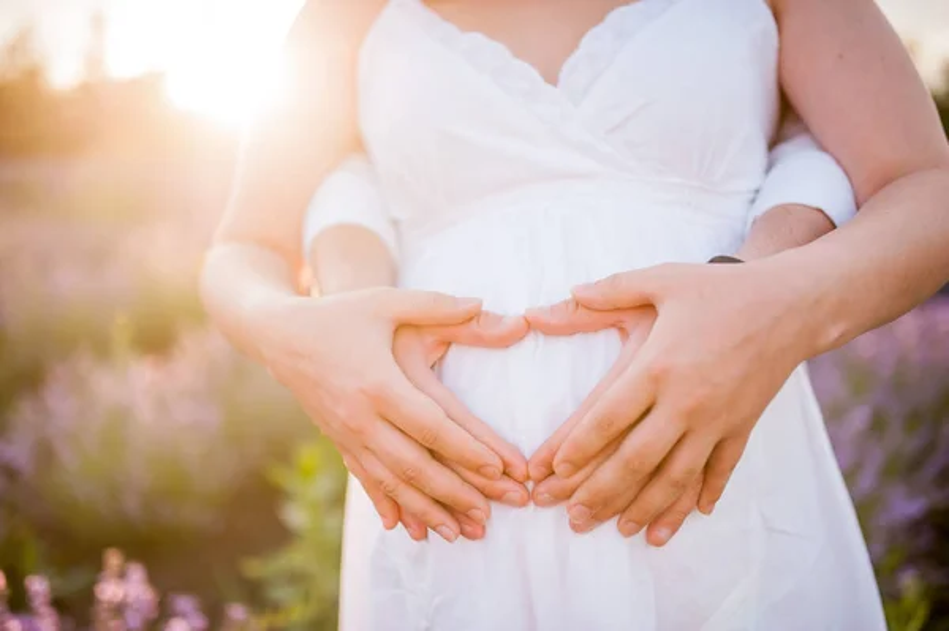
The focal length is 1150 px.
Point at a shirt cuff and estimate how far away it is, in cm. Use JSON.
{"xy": [805, 181], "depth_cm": 84.7}
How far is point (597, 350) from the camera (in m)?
0.829
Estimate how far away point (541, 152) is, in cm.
88.3
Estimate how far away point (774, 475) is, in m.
0.840
